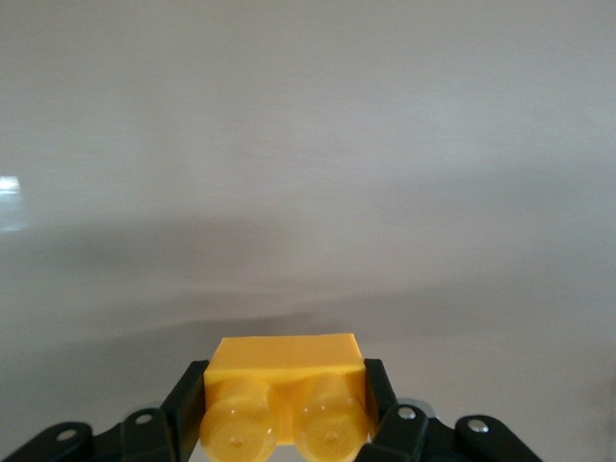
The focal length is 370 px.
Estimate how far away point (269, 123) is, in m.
0.222
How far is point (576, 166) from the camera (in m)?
0.251
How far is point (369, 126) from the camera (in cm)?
23.0
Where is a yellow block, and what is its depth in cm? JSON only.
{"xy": [276, 390], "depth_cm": 13.8}
